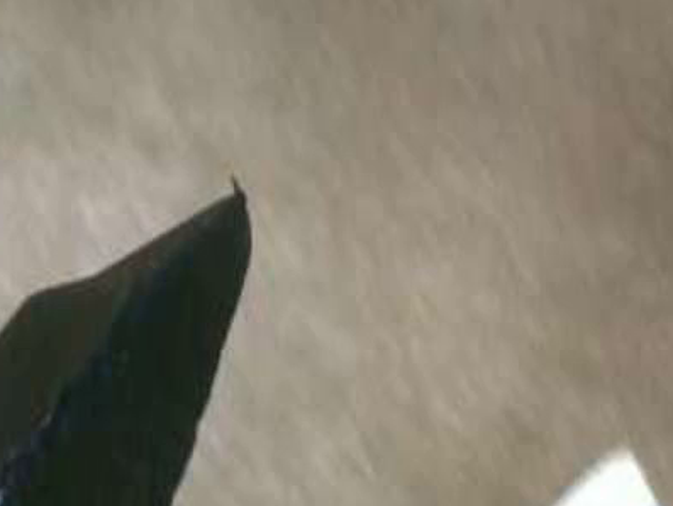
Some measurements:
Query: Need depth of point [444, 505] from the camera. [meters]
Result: 0.42 m
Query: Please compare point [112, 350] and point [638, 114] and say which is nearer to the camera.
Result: Point [112, 350]
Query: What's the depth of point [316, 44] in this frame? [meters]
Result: 0.62 m
